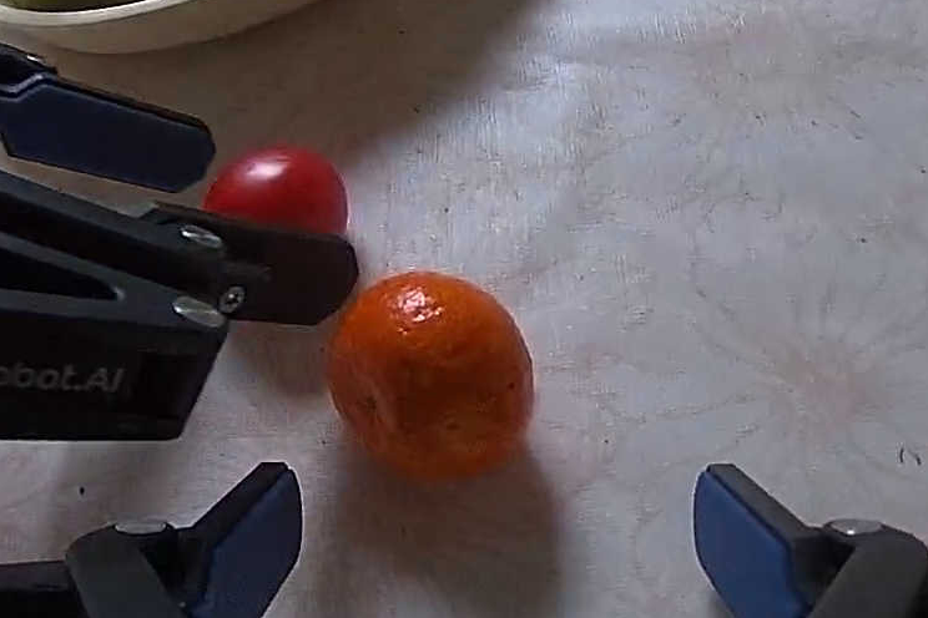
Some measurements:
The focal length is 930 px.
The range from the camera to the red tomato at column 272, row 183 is 19.4 cm.
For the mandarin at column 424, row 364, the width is 3.8 cm.
